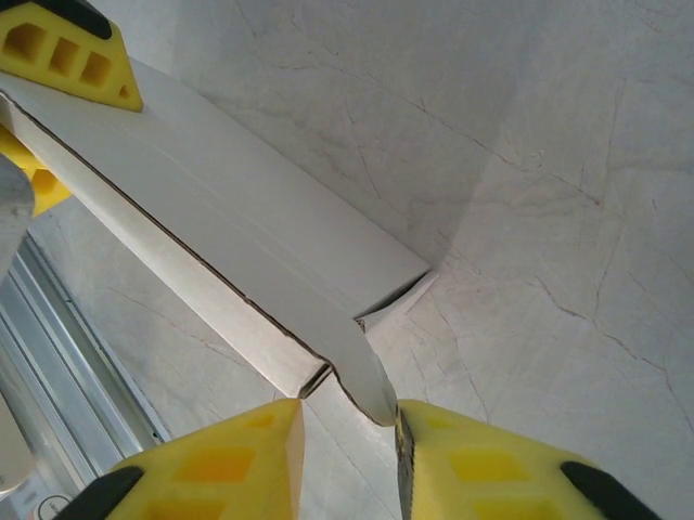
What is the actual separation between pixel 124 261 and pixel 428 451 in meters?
0.27

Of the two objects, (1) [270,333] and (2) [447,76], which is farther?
(2) [447,76]

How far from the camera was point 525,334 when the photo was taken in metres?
0.21

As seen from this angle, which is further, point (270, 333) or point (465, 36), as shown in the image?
point (465, 36)

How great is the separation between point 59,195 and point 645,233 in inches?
9.69

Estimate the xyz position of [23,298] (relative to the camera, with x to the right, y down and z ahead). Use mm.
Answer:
(-236, 27, 312)

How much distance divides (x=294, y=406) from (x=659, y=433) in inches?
7.69

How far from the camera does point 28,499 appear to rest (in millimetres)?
318

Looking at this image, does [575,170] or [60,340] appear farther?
[60,340]

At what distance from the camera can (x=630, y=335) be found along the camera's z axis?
19.7 cm

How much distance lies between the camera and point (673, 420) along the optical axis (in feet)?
0.63

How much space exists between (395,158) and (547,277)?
9.8cm

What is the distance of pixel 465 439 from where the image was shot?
0.07 metres

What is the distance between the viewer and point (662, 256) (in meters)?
0.19

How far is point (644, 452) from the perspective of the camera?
0.20m

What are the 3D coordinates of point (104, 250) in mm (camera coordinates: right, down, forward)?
(-164, -7, 293)

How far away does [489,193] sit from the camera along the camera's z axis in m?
0.21

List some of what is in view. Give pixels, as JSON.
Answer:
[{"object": "box", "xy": [251, 239]}]
